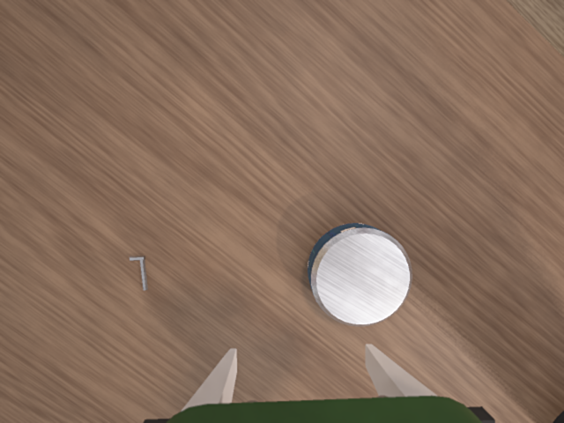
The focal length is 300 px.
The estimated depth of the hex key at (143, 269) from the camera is 27.1 centimeters.
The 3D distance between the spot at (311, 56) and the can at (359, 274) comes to 18.9 centimeters.
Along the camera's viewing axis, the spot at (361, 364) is 29.0 centimeters out.
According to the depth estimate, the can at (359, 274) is 24.3 centimeters from the camera.
